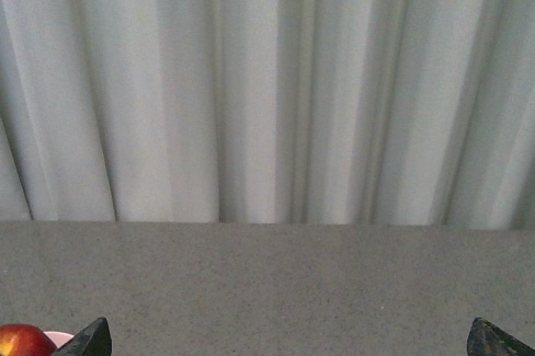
claw tip to the apple at x=20, y=344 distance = 346 mm
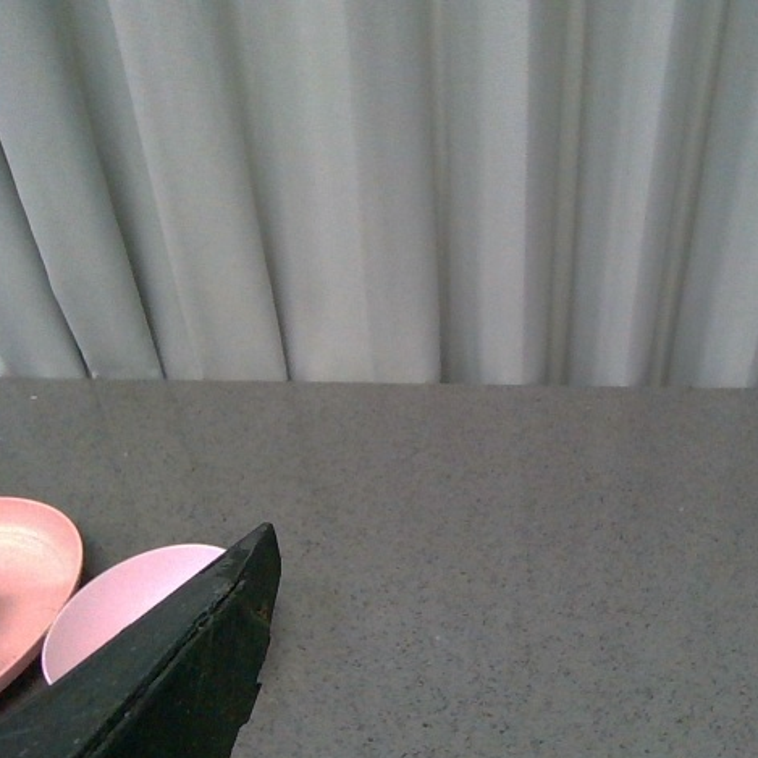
claw tip to the bowl at x=123, y=606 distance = 415 mm
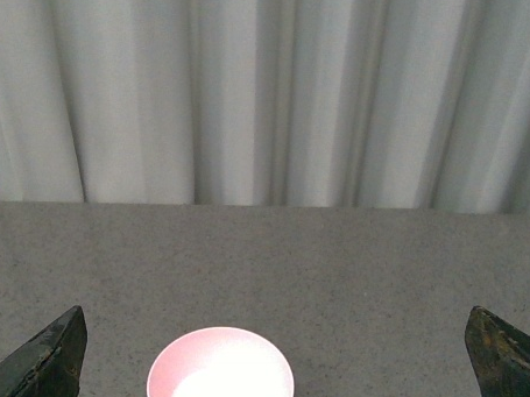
claw tip to the bowl at x=219, y=394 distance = 354 mm
